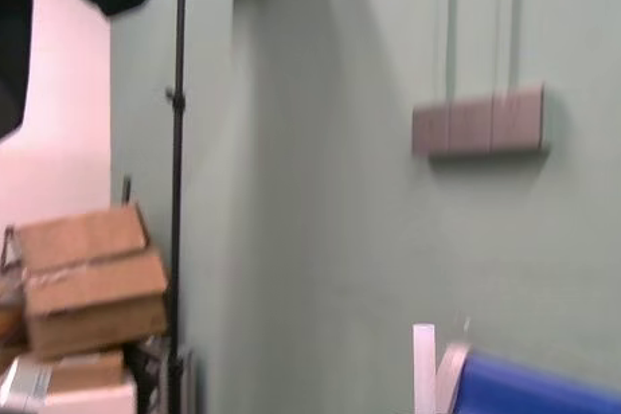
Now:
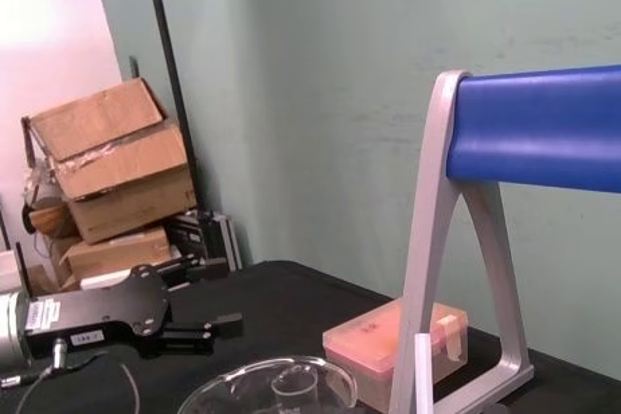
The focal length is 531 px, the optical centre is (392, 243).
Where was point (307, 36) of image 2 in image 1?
[306, 207]
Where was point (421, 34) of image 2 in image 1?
[414, 234]
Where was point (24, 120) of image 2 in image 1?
[9, 229]
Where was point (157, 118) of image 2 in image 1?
[141, 244]
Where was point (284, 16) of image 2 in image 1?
[287, 184]
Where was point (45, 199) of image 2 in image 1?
[3, 306]
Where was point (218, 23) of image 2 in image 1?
[222, 172]
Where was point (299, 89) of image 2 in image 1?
[289, 249]
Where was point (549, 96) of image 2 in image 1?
[543, 401]
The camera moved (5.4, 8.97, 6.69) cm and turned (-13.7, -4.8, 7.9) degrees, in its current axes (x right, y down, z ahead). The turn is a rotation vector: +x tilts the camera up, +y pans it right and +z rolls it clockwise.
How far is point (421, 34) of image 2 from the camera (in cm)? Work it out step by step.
Match in image 1: (414, 234)
Lens distortion: small
Corrected for the turn = (414, 234) rotated by (13.7, 4.8, -7.9) degrees = (450, 98)
Disparity in y = 98 - 34 = 64 px
Pixels from centre = 98 - 243 = -145 px
Depth = (focal length * move down - pixels from centre * move ahead) / disparity = (531 * 8.97 - (-145) * 6.69) / 64 = (4763.07 - (-970.05)) / 64 = 5733.12 / 64 = 89.6 cm
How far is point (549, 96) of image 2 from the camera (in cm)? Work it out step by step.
Match in image 1: (543, 401)
Lens distortion: small
Corrected for the turn = (543, 401) rotated by (13.7, 4.8, -7.9) degrees = (598, 248)
Disparity in y = 248 - 96 = 152 px
Pixels from centre = 248 - 243 = 5 px
Depth = (focal length * move down - pixels from centre * move ahead) / disparity = (531 * 8.97 - 5 * 6.69) / 152 = (4763.07 - 33.45) / 152 = 4729.62 / 152 = 31.1 cm
